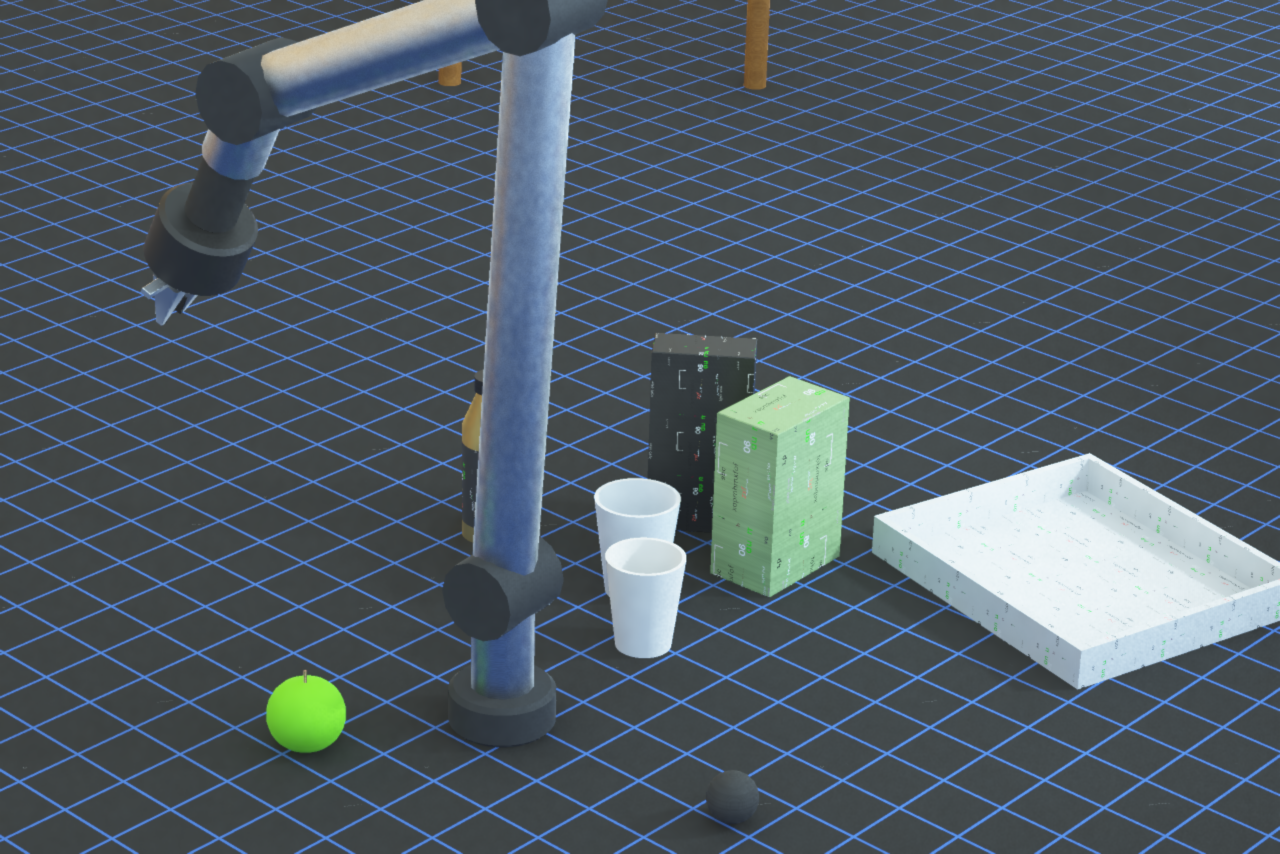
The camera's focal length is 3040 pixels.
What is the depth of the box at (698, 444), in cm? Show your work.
Real span ≈ 17.9 cm
Endpoints: (693, 531), (705, 336)
Span in pixels = sqrt((705 - 693)^2 + (531 - 336)^2) = 195 px
Depth = focal length * real span / span in pixels = 3040 * 17.9 / 195 = 279.1 cm
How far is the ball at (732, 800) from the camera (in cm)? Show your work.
Real span ≈ 3.9 cm
Endpoints: (732, 770), (732, 823)
Span in pixels = 823 - 770 = 53 px
Depth = focal length * real span / span in pixels = 3040 * 3.9 / 53 = 223.7 cm
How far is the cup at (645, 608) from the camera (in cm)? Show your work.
Real span ≈ 9.9 cm
Endpoints: (645, 538), (645, 657)
Span in pixels = 657 - 538 = 119 px
Depth = focal length * real span / span in pixels = 3040 * 9.9 / 119 = 252.9 cm
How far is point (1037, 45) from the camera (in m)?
3.969
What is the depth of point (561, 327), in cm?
309.9
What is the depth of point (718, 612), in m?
2.567
